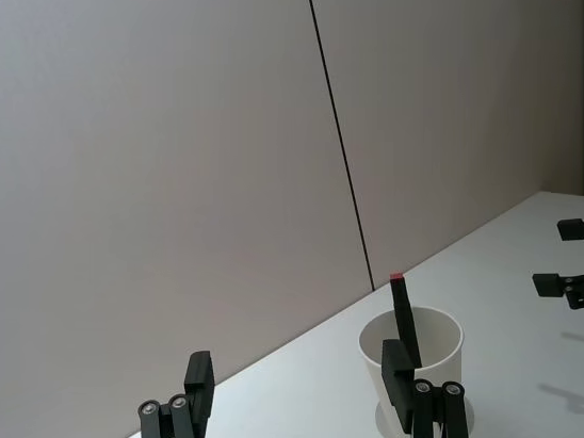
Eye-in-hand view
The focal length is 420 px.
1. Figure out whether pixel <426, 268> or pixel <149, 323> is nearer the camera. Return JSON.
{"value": "pixel <149, 323>"}
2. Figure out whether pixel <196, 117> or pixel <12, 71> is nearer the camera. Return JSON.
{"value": "pixel <12, 71>"}
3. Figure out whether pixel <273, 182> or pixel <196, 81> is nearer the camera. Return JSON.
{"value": "pixel <196, 81>"}
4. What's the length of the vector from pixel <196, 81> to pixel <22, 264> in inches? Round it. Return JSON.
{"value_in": 10}
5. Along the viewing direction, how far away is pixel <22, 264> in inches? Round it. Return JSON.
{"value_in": 16}
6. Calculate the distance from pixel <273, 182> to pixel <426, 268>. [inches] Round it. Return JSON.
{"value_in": 12}
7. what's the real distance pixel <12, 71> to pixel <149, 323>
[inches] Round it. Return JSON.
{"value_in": 12}
